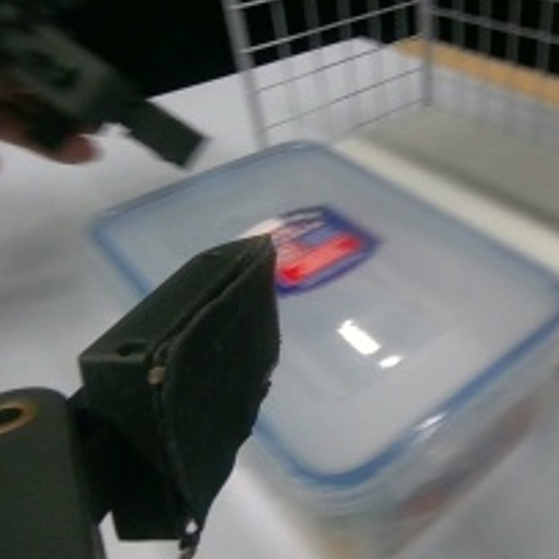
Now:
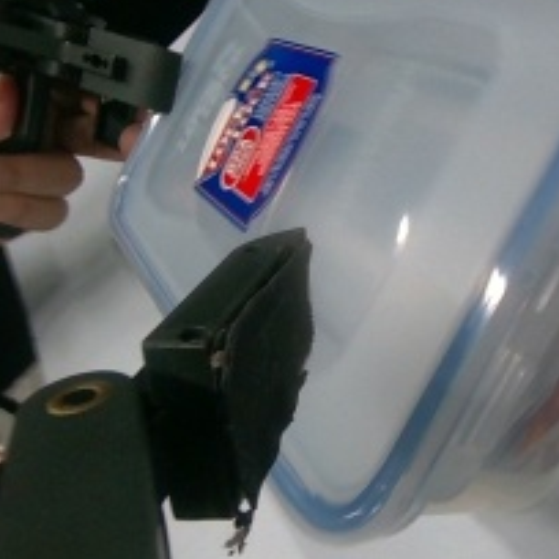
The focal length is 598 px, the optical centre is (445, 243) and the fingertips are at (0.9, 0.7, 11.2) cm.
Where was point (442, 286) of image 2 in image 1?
[409, 401]
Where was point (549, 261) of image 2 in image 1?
[465, 417]
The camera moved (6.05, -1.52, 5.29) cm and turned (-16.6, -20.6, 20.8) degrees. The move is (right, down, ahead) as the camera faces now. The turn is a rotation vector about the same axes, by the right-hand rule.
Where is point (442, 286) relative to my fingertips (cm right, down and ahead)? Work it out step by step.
In image 1: (409, 401)
Lens distortion: small
Corrected for the turn = (409, 401) rotated by (16.6, 20.6, -20.8) degrees = (653, 192)
Disparity in x = 653 - 442 = 211 px
Pixels from centre = 653 - 445 = 208 px
Depth = (focal length * move right - pixels from centre * move ahead) / disparity = (598 * 6.05 - 208 * 5.29) / 211 = (3617.9 - 1100.32) / 211 = 2517.58 / 211 = 11.9 cm
Right of the camera = (x - centre x) * depth / focal length = (442 - 445) * 11.9 / 598 = -0.1 cm
Down from the camera = (y - centre y) * depth / focal length = (286 - 243) * 11.9 / 598 = 0.9 cm
Offset = (right, down, depth) - fingertips = (-0.1, 0.9, 11.9) - (0.9, 0.7, 11.2) = (-1.0, 0.2, 0.7) cm
Would the fingertips close on that exact spot? maybe
